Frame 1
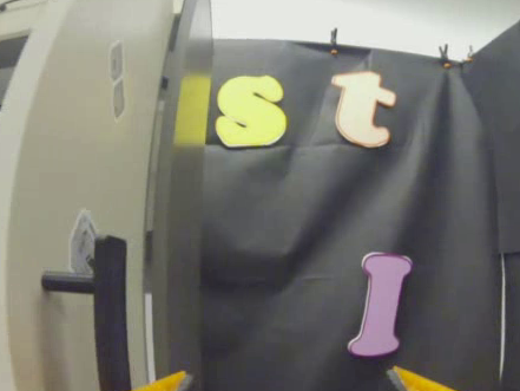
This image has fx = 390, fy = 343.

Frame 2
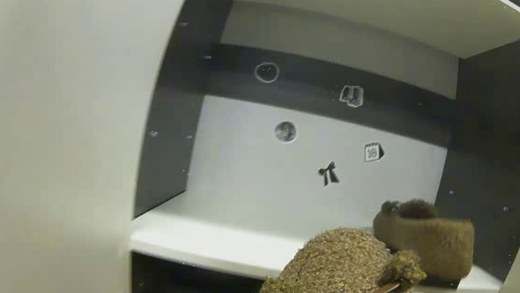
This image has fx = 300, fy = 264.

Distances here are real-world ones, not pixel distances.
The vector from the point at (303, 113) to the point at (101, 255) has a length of 44.4 cm.
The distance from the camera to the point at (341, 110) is 55.9 cm.
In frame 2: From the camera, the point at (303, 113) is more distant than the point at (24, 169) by 43.4 cm.
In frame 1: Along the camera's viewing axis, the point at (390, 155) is 95.3 cm out.
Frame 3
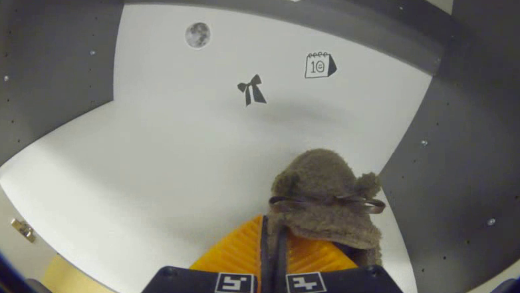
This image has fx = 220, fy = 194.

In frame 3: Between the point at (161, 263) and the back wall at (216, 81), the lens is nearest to the point at (161, 263).
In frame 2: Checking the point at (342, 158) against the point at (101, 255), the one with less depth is the point at (101, 255).
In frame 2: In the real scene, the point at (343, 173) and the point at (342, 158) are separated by 3.5 cm, point to point.
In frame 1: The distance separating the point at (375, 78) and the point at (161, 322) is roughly 98.3 cm.
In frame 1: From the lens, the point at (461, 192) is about 89.3 cm away.
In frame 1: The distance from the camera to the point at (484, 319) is 79.0 cm.
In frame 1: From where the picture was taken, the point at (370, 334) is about 81.2 cm away.
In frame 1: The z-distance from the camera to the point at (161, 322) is 33.3 cm.
